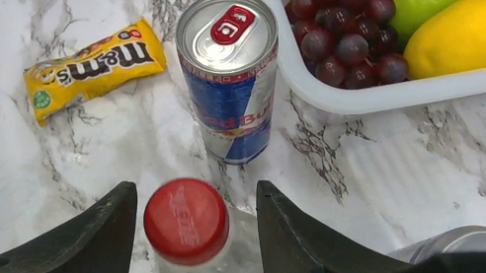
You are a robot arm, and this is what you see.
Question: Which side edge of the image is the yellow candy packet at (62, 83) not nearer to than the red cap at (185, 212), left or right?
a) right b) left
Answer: a

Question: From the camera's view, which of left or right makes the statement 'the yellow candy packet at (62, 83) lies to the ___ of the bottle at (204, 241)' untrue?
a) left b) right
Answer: b

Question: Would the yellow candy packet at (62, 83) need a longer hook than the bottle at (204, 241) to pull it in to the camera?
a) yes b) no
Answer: a

